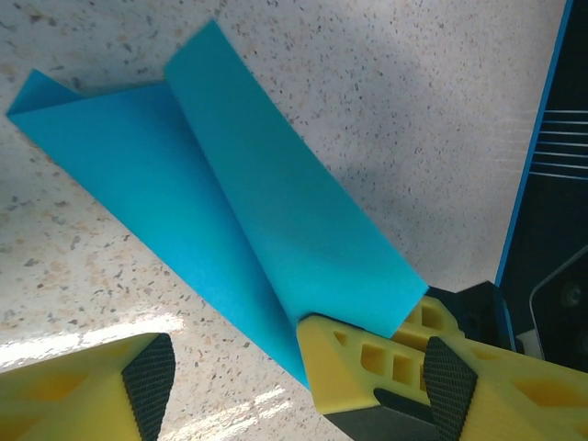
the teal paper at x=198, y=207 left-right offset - 40 mm to the left
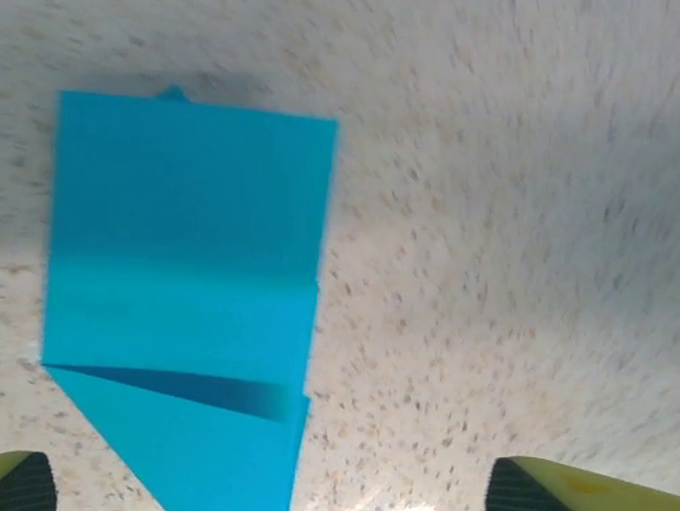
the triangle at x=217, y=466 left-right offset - 19 mm to the left
